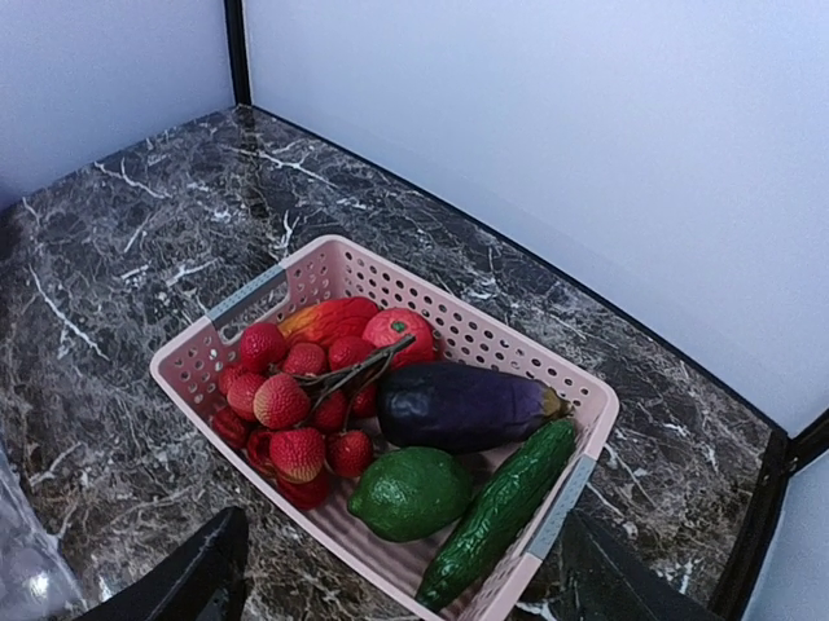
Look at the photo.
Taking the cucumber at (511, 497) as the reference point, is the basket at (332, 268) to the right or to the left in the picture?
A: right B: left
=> B
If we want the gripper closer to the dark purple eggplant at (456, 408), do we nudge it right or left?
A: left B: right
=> B
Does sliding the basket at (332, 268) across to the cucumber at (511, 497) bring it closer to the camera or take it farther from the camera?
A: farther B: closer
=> B
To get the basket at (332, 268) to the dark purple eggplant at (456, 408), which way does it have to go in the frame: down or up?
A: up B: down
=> B
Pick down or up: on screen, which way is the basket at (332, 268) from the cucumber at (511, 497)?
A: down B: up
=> B
